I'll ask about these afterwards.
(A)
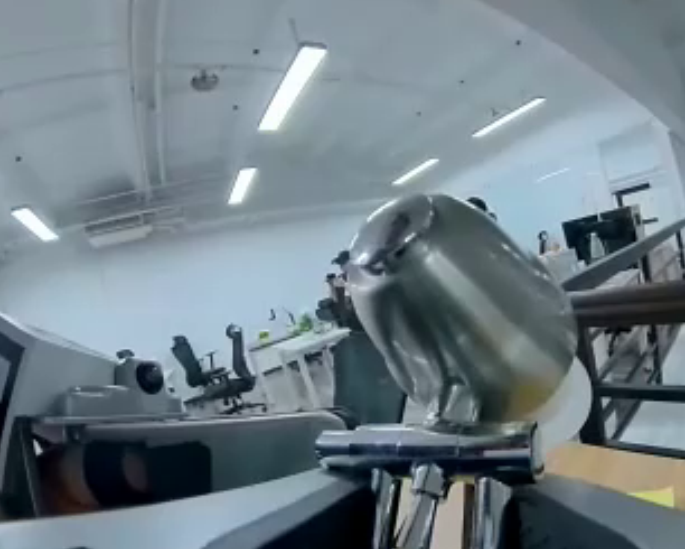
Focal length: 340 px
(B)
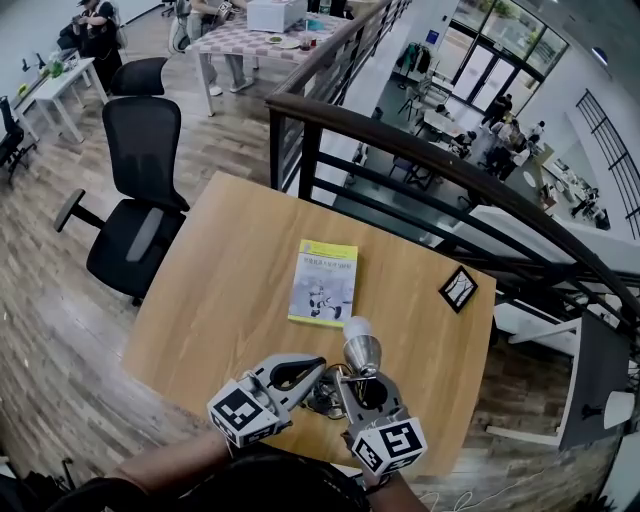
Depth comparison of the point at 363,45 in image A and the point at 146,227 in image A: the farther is the point at 146,227 in image A.
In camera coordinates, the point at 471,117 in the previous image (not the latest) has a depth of 5.29 meters.
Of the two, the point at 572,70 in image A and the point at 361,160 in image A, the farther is the point at 361,160 in image A.
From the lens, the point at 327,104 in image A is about 4.68 meters away.
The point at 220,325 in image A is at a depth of 6.14 meters.
